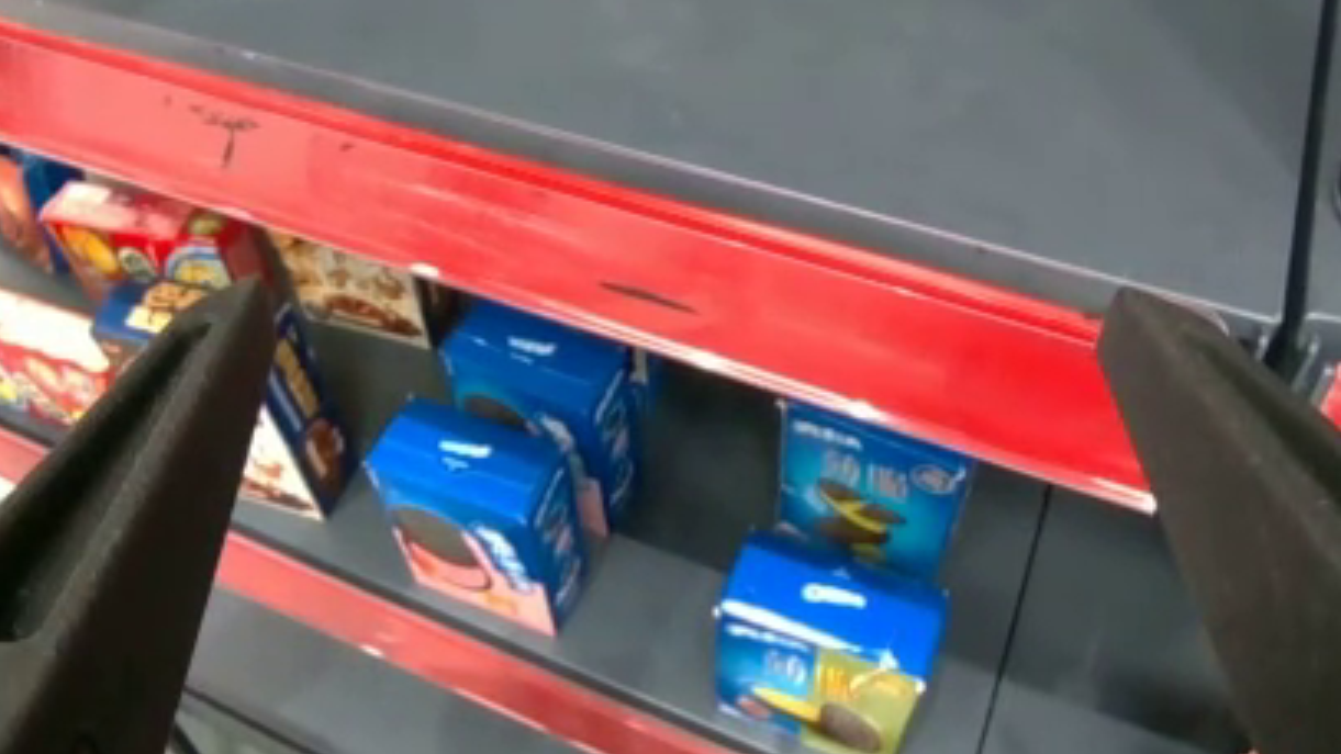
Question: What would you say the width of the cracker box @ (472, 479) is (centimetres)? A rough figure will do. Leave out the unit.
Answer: 12

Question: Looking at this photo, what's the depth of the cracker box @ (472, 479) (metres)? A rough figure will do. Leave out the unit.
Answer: 0.54

